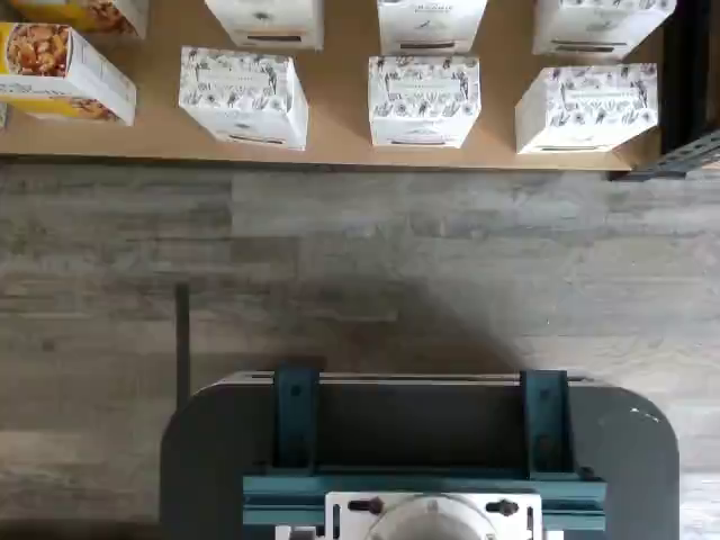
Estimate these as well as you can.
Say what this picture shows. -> It shows a downward view of small boxes lined up on a shelf, with a wood-look floor and dark robot hardware below them.
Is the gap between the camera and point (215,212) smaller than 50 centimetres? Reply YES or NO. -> NO
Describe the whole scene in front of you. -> Along the top, white boxes with dark printed patterns and some yellow and white food boxes stand on a brown shelf. A greyish wood-look floor runs across the middle. At the bottom is a dark rounded platform with teal rails and a silver-coloured fitting.
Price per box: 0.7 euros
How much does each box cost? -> 0.7 euros
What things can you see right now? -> I can see white patterned boxes, yellow and white food boxes, a brown shelf, a wood-look floor, and part of a dark machine with teal and silver parts.
